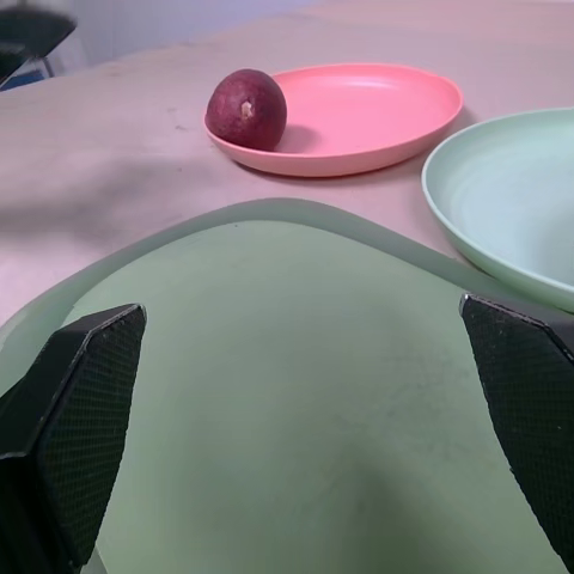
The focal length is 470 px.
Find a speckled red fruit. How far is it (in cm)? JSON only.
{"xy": [245, 116], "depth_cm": 32.6}
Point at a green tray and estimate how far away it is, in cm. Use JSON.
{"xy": [311, 435], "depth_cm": 16.7}
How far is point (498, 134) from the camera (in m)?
0.294
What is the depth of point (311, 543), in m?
0.138
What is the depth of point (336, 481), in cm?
15.3
